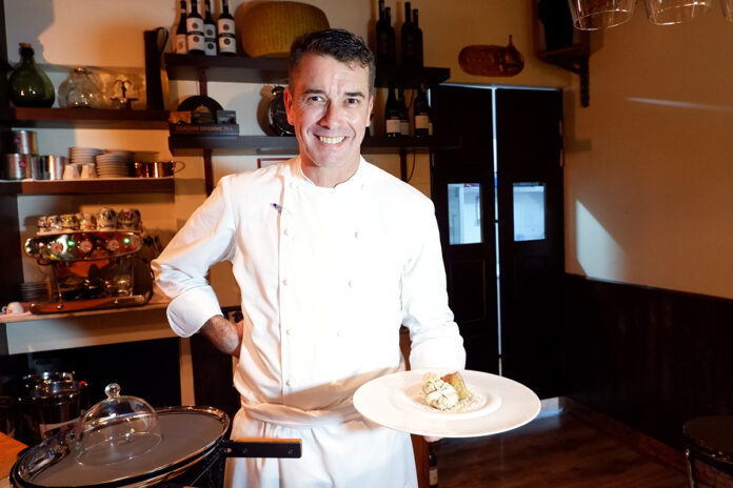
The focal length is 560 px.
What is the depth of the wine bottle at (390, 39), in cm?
318.2
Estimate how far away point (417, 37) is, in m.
3.199
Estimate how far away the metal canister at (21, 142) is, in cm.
272.7
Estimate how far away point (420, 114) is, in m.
3.188
